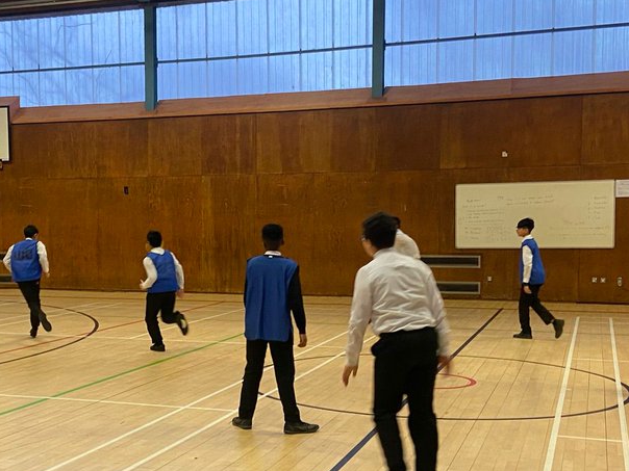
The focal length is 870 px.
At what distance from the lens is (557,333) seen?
41.9 feet

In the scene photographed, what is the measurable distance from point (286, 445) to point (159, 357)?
4667 mm

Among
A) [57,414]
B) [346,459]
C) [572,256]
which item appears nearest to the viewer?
[346,459]

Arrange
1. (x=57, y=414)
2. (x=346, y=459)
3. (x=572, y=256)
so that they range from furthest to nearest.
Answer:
(x=572, y=256)
(x=57, y=414)
(x=346, y=459)

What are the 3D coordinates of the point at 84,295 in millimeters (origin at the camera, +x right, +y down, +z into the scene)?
(-5234, 1371, 19428)

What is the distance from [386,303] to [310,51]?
1442 cm

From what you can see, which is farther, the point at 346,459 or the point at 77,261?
the point at 77,261

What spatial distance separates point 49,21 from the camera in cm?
2013

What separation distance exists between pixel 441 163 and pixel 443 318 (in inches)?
510

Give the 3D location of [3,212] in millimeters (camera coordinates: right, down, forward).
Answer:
(-7463, -564, 20370)

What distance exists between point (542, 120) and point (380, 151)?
10.2 ft

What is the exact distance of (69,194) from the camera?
20.0 m

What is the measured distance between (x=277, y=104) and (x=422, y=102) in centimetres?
304

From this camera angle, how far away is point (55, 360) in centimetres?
1057

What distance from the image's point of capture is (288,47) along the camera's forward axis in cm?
1895

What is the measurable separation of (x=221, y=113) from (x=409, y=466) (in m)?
13.9

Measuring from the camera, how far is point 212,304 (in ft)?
58.1

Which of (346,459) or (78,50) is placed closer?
(346,459)

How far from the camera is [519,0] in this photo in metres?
17.6

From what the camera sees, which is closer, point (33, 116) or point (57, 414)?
point (57, 414)

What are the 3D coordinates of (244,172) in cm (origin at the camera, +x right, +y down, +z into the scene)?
(-153, -137, 1888)

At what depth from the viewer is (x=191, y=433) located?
6912 mm

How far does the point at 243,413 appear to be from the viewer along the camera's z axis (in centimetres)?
711
